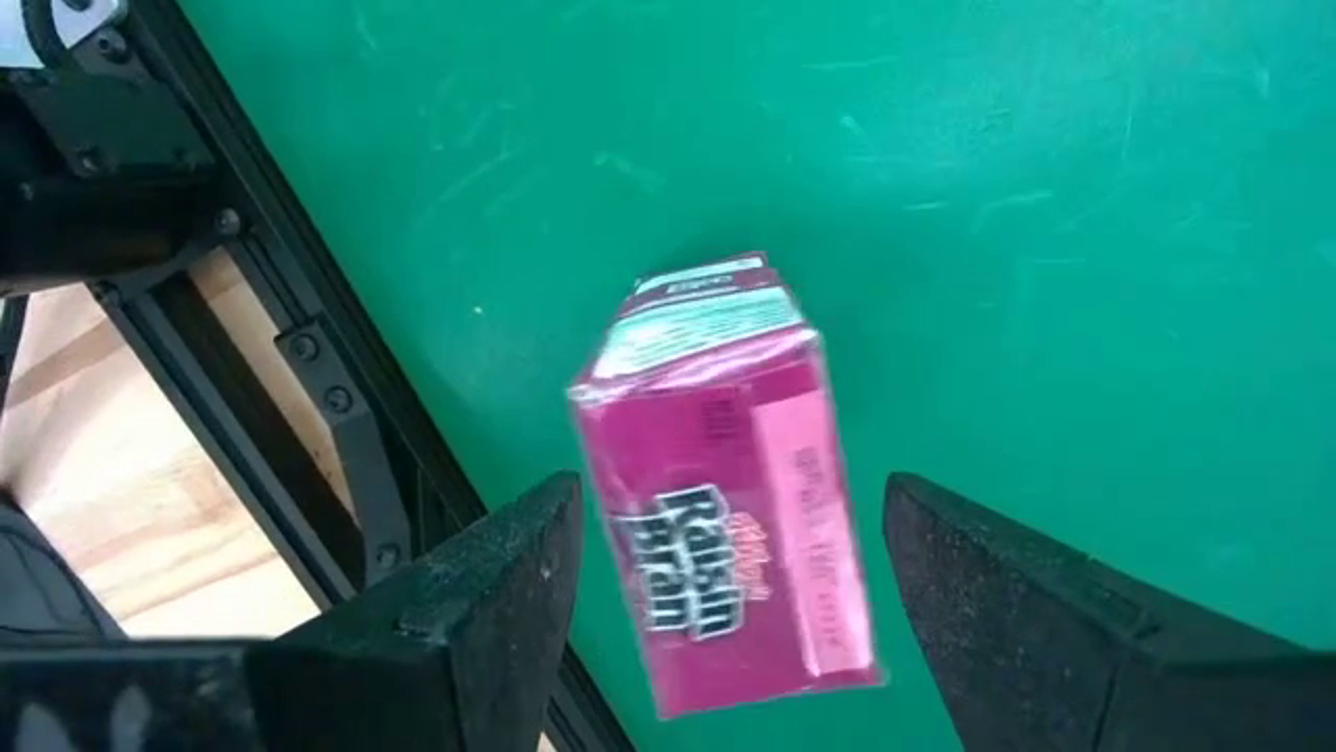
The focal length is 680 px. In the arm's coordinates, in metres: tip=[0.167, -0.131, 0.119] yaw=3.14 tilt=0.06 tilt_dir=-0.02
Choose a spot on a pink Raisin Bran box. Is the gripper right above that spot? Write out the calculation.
Pink Raisin Bran box: at (698, 395)
Going straight down, the gripper lands at: (736, 500)
Gap right in the image ≈ -0.006 m
Gap up in the image ≈ 0.018 m
Image right, in the arm's axes = (cos(yaw), sin(yaw)) = (cos(3.14), sin(3.14)) = (-1.000, 0.002)
Image up, in the arm's axes = (-sin(yaw), cos(yaw)) = (-0.002, -1.000)
Move = gap right × image right + gap up × image up = -0.006 × (-1.000, 0.002) + 0.018 × (-0.002, -1.000) = (0.006, -0.018) m
New position = tip + move = (0.167, -0.131) + (0.006, -0.018) = (0.173, -0.149) m
Distance to move = √(0.006² + (-0.018)²) = 0.019 m
Lined up (within 0.02 m)? 0.019 < 0.02, so yes
